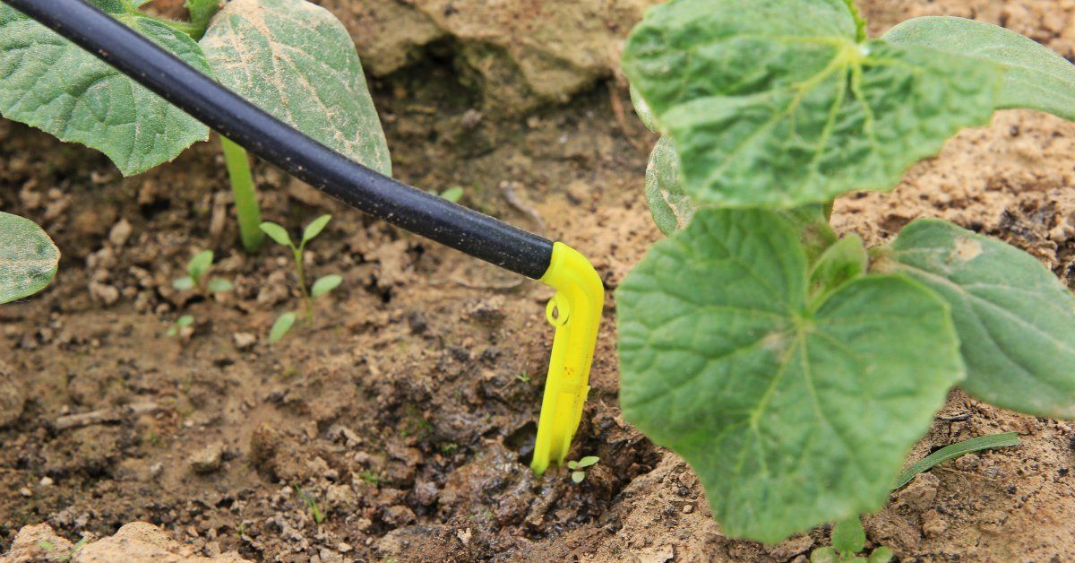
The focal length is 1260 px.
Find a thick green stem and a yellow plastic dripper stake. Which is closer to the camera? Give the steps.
Thick green stem: pixel (243, 194), depth ≈ 36.8 cm
Yellow plastic dripper stake: pixel (566, 352), depth ≈ 29.6 cm
Depths: 29.6 < 36.8
Closer: yellow plastic dripper stake
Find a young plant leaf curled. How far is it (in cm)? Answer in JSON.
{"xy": [778, 371], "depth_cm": 23.9}
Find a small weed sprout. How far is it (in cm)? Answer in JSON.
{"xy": [300, 273], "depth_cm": 36.0}
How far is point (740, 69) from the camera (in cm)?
23.7
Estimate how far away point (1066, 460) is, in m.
0.288
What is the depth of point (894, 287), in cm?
23.7
